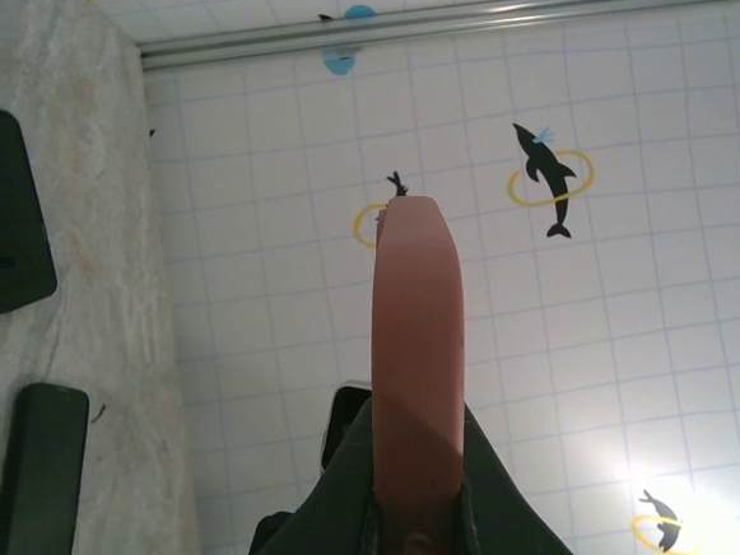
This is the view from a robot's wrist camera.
Determine the axial distance between the fingertips and the phone at <49, 418>. -> ~211 mm
To center the gripper on the phone at <49, 418>, go left or right? -> left
